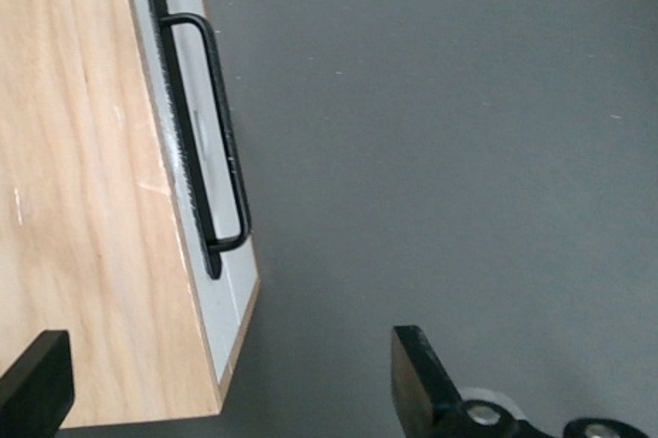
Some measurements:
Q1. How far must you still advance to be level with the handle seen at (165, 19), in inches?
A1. 8.1

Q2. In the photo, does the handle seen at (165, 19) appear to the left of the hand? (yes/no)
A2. yes

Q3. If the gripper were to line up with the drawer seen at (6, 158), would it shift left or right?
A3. left

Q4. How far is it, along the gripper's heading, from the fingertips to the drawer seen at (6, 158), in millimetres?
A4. 181

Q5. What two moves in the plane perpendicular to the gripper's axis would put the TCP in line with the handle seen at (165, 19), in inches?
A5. 2.2 to the left, 5.3 up

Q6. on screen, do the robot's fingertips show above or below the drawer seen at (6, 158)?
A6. below

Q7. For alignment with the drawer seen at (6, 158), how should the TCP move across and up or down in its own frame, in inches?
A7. 6.0 to the left, 1.8 up

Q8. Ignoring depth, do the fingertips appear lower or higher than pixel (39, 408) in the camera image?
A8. higher

